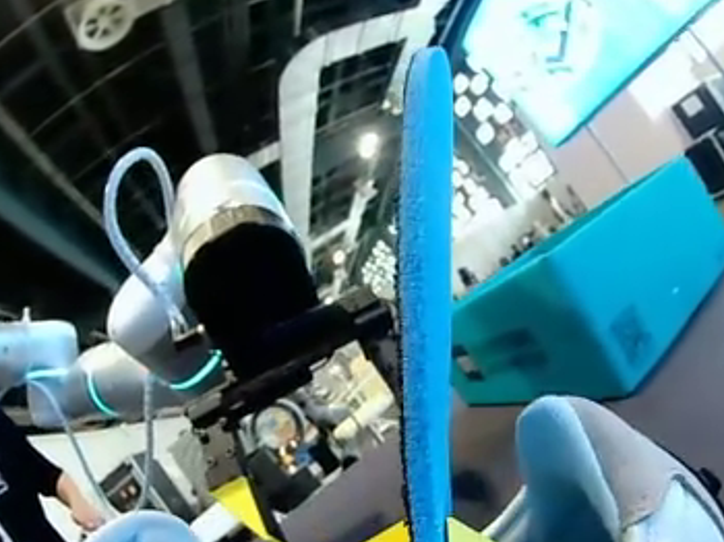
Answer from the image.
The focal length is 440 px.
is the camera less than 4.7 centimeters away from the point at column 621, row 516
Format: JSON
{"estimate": false}
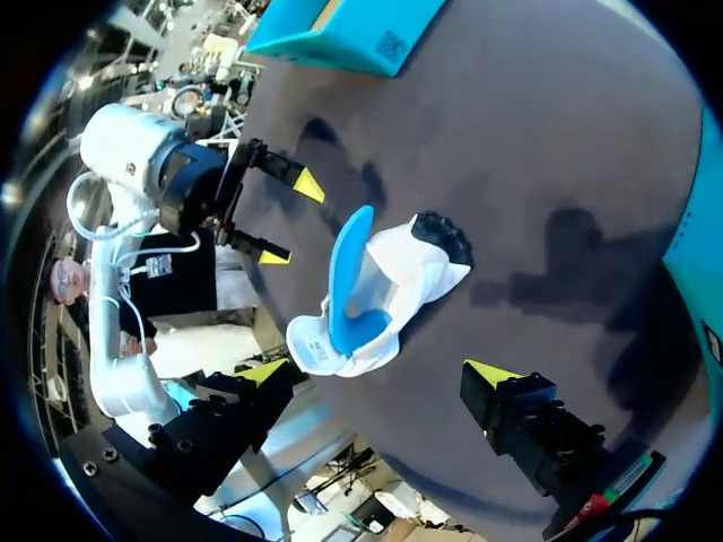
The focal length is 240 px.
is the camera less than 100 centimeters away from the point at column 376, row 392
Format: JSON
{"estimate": true}
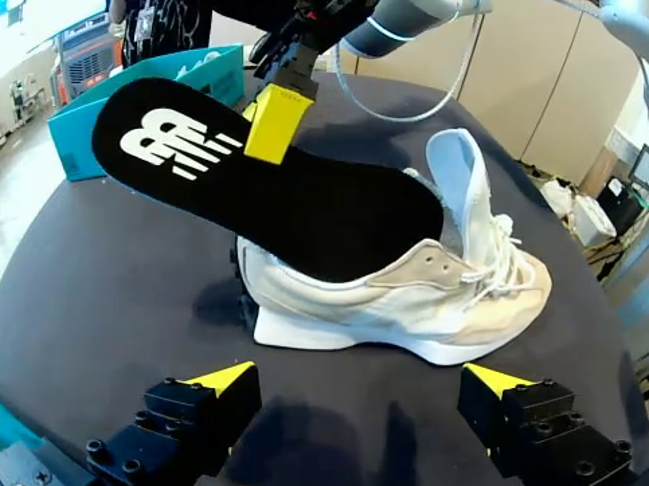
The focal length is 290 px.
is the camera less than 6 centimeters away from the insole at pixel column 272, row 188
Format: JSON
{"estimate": false}
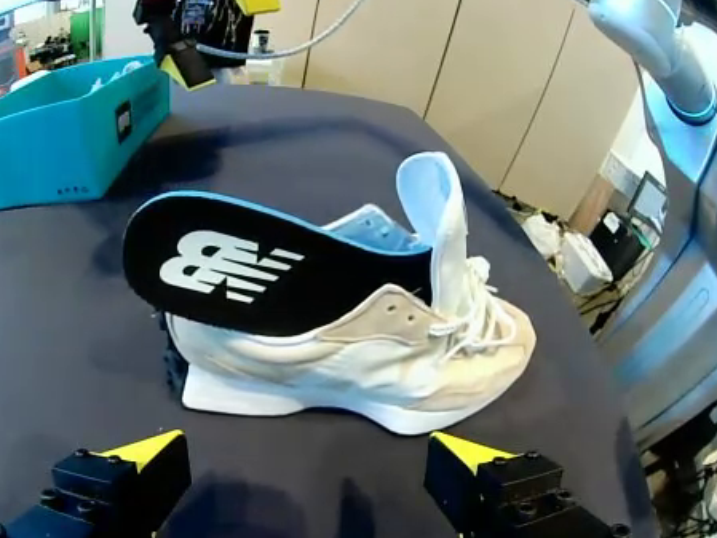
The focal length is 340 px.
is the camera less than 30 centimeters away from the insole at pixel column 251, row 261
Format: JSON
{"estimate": true}
